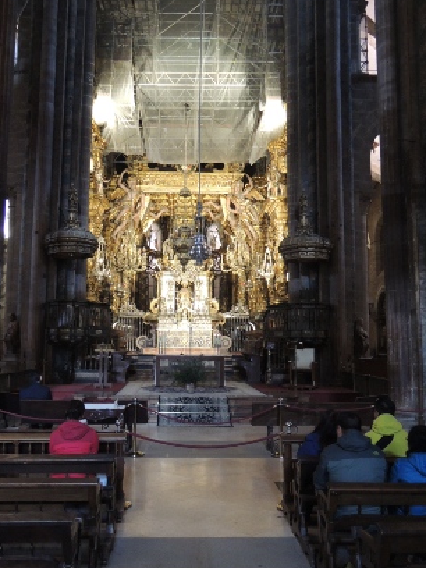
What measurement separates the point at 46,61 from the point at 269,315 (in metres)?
9.52

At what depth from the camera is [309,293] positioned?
16.6m

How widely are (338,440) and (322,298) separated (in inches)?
475

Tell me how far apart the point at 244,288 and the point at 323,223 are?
1051 cm

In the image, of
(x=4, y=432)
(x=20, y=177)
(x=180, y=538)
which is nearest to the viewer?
(x=180, y=538)

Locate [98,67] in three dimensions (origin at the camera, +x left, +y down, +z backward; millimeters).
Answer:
(4747, -8956, -24414)

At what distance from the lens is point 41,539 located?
3.14 m

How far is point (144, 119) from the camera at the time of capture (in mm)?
28841

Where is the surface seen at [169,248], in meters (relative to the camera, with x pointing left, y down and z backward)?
(2.04, -1.65, -27.79)

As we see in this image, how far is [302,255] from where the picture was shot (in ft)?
52.3

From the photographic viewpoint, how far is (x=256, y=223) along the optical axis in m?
26.4

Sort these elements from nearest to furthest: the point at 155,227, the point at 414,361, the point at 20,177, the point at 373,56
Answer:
the point at 414,361
the point at 20,177
the point at 373,56
the point at 155,227

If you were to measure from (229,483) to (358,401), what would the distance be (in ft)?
14.5

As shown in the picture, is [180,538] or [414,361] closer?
[180,538]

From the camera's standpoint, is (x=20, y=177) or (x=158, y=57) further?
(x=158, y=57)

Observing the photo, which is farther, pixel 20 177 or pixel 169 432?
pixel 20 177

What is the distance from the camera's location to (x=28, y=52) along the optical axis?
17.6 metres

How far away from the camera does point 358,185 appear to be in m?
18.5

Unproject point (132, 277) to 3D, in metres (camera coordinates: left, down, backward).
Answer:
(3.67, -0.30, -27.44)

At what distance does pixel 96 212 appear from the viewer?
22.6m

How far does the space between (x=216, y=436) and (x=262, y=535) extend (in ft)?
16.7

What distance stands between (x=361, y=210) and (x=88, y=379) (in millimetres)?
9615

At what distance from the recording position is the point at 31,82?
17.0 m
